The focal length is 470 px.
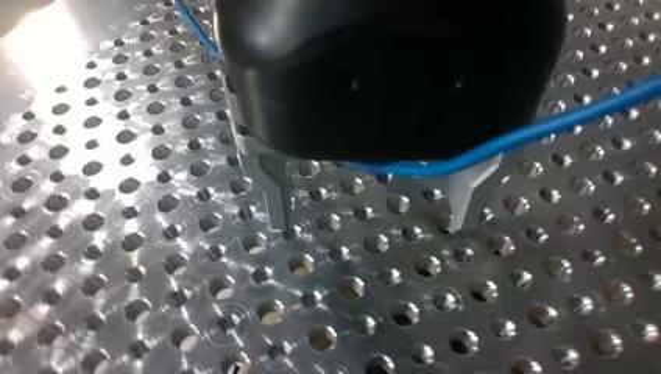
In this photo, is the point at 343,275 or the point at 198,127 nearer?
the point at 343,275

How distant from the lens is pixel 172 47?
24.6 cm

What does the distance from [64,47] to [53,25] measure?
2.4 cm

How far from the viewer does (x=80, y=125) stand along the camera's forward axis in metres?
0.214

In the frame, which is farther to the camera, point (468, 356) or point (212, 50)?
point (212, 50)

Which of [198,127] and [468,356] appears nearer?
[468,356]

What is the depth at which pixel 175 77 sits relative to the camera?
231 millimetres

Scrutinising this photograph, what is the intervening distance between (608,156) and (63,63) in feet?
0.849

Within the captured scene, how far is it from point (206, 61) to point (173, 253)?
0.362 ft

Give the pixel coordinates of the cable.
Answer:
[547,127]

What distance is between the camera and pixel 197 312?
0.161m

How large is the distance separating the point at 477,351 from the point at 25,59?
0.254 metres

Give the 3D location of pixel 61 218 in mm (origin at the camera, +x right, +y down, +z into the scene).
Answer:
(-106, 7, 185)

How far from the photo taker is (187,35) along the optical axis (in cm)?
25.0

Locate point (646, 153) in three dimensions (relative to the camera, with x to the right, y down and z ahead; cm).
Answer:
(12.7, -2.0, 19.5)

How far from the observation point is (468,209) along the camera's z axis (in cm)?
15.6

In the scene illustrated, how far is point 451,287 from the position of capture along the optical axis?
6.44 inches

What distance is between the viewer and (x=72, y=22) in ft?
0.854
